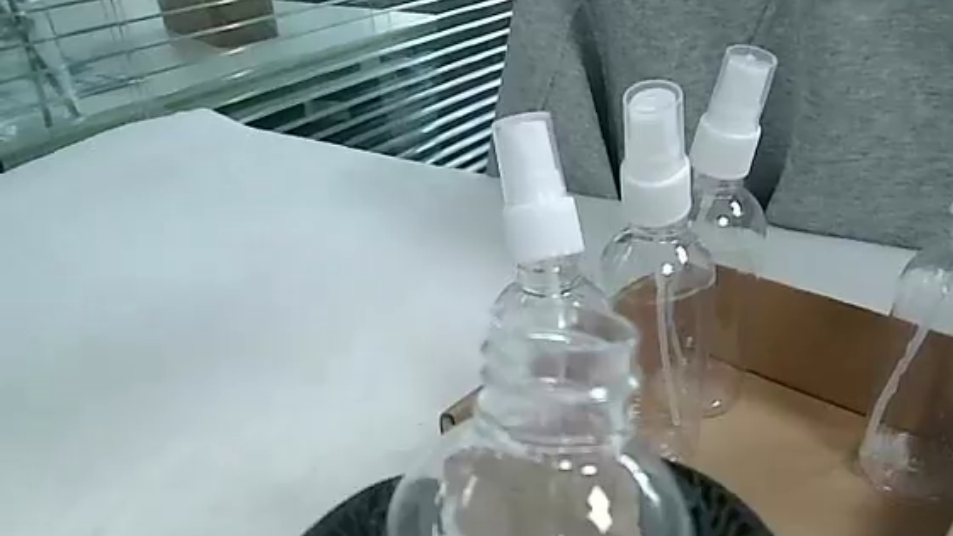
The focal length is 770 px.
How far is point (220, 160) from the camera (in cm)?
59.6
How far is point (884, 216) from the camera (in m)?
0.454
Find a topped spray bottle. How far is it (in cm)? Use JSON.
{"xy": [727, 216], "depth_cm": 30.1}
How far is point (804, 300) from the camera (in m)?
0.333
